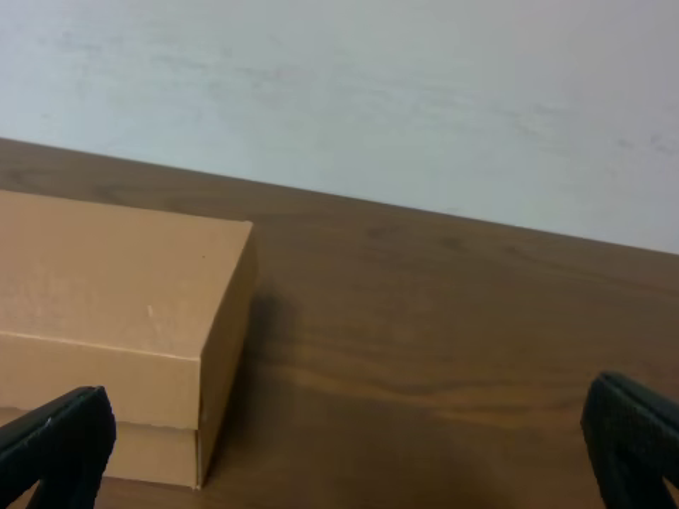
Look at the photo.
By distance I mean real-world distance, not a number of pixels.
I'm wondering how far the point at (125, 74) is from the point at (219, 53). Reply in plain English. The distance is about 133 millimetres.
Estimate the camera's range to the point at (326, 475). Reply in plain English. Estimated at 270 millimetres.
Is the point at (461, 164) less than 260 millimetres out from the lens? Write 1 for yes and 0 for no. 0
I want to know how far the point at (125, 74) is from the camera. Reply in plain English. Maybe 580 millimetres.
